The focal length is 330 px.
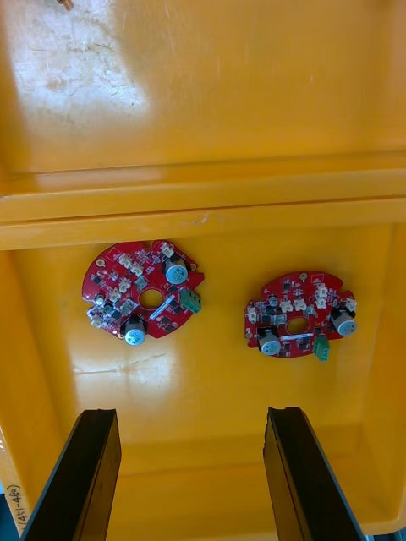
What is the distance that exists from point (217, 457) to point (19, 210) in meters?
0.31

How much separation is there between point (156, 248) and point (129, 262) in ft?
0.07

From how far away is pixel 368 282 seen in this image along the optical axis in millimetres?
279

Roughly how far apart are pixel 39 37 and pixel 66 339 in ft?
0.73

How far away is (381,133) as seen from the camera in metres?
0.24

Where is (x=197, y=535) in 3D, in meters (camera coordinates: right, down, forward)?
(0.002, 0.250, 0.300)

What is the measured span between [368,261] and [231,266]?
114 mm

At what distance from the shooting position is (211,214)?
0.614ft

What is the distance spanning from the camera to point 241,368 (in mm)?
304

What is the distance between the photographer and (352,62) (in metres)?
0.22

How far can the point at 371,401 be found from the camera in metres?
0.32

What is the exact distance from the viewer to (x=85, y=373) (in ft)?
0.97

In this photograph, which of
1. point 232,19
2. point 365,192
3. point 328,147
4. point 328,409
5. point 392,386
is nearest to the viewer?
point 365,192

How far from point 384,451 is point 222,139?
0.32 meters

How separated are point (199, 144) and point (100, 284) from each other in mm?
128

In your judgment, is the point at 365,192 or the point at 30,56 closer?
the point at 365,192

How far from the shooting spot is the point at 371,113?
0.23 meters

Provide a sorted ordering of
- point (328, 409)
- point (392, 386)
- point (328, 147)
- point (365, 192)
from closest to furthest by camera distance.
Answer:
point (365, 192)
point (328, 147)
point (392, 386)
point (328, 409)

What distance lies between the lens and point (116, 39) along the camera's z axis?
8.21 inches

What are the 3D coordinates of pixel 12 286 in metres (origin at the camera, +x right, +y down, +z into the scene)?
(-0.141, 0.018, 0.254)

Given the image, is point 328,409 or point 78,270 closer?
point 78,270

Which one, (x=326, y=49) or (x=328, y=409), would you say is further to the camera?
(x=328, y=409)

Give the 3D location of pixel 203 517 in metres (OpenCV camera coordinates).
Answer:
(0.008, 0.242, 0.311)
